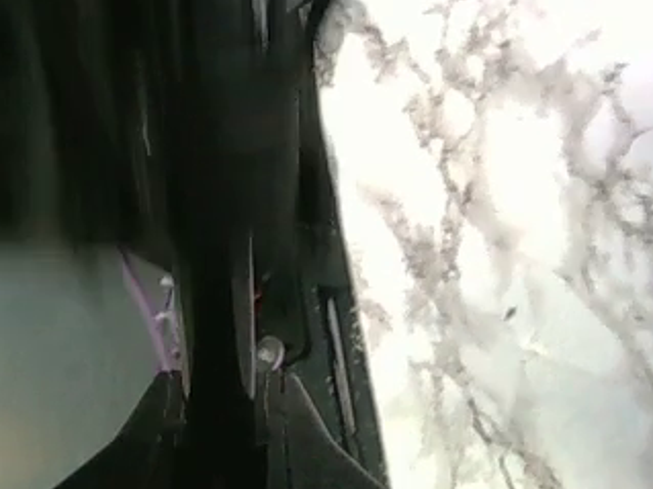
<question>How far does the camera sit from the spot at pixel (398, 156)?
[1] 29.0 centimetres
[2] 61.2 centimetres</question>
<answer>[2] 61.2 centimetres</answer>
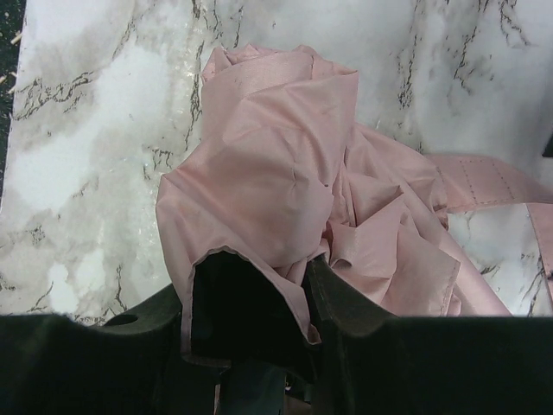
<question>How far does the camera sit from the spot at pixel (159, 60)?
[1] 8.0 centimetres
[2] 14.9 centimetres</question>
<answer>[2] 14.9 centimetres</answer>
